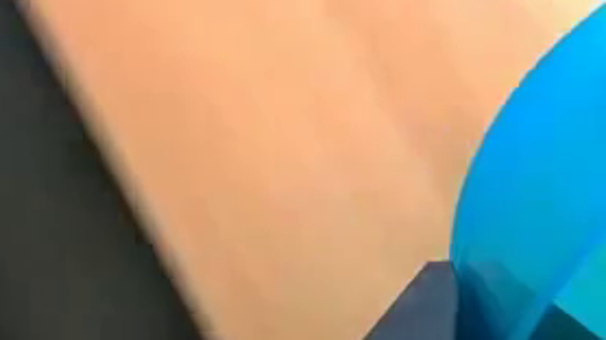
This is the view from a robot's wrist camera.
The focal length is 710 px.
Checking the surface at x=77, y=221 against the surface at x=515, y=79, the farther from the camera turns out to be the surface at x=77, y=221.
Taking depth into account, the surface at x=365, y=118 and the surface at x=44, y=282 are 0.183 meters apart.
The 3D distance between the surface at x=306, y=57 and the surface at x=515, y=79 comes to 0.067 meters.
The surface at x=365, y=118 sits 0.212 meters from the camera.
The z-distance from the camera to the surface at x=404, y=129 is 0.212 meters.
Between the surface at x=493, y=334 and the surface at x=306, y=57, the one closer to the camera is the surface at x=493, y=334.
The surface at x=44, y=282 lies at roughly 0.327 meters from the camera.
